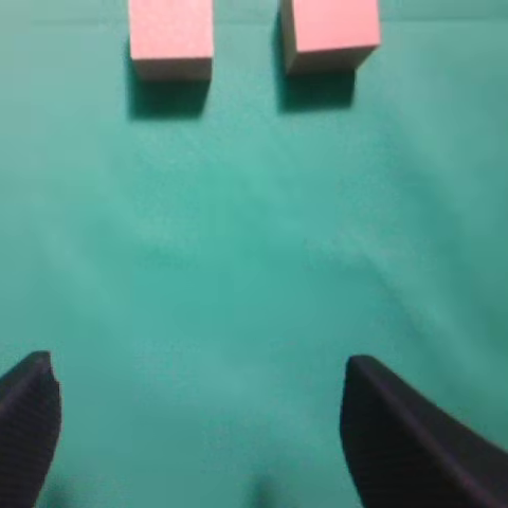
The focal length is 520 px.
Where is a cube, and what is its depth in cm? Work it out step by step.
Position in the image: (170, 31)
Opposite edges: (130, 40), (213, 40)
Apparent size = 213 - 130 = 83 px
Actual size ~ 2.9 cm
Depth = focal length * actual size / apparent size = 520 * 2.9 / 83 = 18.2 cm
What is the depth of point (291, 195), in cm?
21.5
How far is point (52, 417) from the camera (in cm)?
11.3
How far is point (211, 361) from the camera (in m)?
0.217
